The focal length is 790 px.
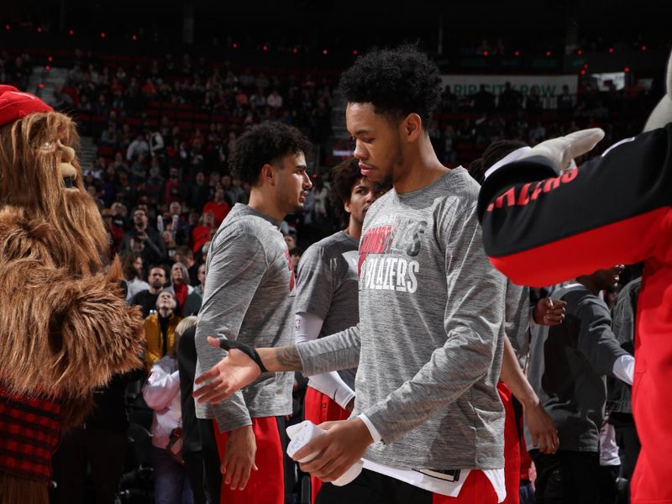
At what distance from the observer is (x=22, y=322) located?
1.66 metres

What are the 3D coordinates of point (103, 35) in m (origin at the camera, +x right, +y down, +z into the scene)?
(-6.97, -6.49, 23.75)

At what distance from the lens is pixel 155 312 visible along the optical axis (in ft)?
24.0

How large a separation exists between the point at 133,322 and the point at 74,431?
136 inches

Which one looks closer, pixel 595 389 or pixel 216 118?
pixel 595 389

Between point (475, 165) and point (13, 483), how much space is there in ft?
8.22

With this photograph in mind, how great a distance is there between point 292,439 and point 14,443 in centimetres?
63

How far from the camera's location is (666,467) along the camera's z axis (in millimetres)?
1203

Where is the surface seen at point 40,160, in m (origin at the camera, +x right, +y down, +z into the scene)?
(-0.70, -0.22, 1.88)

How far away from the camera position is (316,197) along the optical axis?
15.4 m

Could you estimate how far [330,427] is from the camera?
1.75 meters

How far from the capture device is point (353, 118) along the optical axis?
90.5 inches

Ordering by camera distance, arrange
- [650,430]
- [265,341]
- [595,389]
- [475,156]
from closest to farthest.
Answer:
[650,430] → [265,341] → [595,389] → [475,156]

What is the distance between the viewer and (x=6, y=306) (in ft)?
5.50

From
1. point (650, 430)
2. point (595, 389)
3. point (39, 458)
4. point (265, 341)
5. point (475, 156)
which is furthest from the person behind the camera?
point (475, 156)

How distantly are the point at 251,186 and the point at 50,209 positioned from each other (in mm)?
1732

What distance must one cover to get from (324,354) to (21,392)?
2.90 feet

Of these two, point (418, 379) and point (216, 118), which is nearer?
point (418, 379)

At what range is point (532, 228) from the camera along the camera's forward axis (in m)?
1.24

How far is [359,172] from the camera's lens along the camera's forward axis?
13.4ft

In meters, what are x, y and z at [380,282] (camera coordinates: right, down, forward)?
(0.12, 0.08, 2.15)

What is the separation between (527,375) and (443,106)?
18.2 m

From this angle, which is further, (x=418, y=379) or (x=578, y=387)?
(x=578, y=387)
